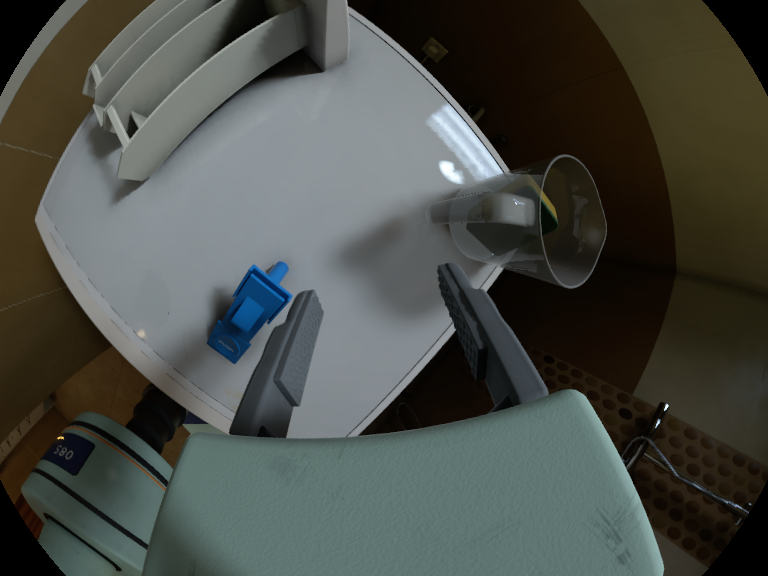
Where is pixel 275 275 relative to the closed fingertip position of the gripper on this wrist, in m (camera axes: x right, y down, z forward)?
(-0.096, -0.010, 0.088)

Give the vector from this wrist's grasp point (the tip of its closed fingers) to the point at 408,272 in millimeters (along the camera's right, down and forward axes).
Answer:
(31, -16, 160)

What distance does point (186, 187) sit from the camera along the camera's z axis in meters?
0.200

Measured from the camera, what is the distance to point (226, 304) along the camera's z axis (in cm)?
23.8

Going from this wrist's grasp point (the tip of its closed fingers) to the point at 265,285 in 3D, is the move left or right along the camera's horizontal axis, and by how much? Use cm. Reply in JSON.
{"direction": "left", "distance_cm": 8.8}

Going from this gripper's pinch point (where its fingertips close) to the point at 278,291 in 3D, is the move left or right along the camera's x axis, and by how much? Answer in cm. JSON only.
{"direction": "left", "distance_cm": 8.0}

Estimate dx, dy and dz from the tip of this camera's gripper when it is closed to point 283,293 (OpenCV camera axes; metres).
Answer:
(-0.076, 0.006, 0.059)

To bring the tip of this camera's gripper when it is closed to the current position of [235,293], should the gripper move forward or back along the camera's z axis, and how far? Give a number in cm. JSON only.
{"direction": "forward", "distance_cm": 5.7}

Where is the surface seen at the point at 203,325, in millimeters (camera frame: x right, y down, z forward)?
(-197, 41, 233)

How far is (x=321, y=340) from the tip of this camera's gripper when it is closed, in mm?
169

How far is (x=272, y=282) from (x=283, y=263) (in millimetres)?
56

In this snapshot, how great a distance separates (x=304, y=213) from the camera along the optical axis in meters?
0.247

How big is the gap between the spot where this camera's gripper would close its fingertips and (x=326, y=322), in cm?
15.9

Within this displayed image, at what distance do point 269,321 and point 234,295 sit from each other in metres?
0.038

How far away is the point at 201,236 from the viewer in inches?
8.54

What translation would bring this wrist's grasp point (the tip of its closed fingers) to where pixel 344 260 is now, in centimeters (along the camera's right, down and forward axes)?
(-3.8, -2.7, 13.5)

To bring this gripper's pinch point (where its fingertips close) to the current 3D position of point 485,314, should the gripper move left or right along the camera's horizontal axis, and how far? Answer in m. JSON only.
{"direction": "right", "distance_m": 0.038}

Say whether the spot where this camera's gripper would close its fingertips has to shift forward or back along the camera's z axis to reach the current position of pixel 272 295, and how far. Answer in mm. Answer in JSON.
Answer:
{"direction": "forward", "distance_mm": 54}

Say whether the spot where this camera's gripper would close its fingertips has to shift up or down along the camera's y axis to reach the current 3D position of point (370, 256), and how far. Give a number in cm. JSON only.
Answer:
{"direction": "up", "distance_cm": 3.2}
